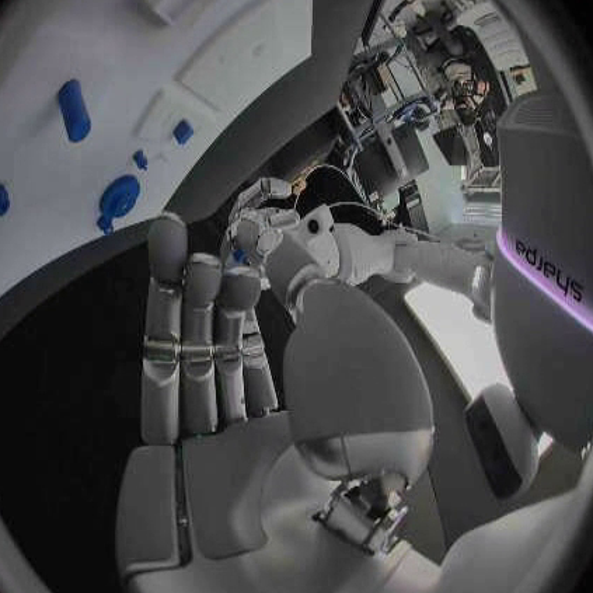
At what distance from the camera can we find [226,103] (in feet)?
0.662

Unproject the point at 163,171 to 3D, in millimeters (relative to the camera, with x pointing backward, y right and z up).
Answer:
(-223, -205, 162)

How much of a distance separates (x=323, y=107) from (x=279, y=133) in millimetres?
156

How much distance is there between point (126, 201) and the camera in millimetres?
171

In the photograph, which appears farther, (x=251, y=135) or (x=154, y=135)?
(x=251, y=135)

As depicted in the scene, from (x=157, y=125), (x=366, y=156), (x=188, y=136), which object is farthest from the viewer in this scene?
(x=366, y=156)

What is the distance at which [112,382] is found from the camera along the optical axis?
36.4 cm

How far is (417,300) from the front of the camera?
223.2 cm

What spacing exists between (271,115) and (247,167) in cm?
25.4

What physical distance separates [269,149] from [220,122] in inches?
14.26

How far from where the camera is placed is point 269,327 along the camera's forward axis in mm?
1485

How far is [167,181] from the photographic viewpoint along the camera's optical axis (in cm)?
25.7

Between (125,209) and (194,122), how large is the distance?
5.28 inches

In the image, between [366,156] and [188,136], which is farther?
[366,156]

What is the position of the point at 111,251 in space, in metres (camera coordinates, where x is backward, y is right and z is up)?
(-0.249, -0.359, 0.076)

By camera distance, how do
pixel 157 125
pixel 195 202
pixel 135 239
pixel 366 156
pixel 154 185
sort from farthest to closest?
pixel 366 156, pixel 195 202, pixel 135 239, pixel 154 185, pixel 157 125

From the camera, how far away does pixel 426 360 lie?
1.710 metres

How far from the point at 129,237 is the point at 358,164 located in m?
1.271

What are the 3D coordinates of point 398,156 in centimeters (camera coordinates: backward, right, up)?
(-94.4, 63.6, 68.2)

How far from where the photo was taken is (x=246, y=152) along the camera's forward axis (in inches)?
17.02

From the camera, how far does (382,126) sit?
92.7 cm

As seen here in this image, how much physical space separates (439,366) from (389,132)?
1.785m
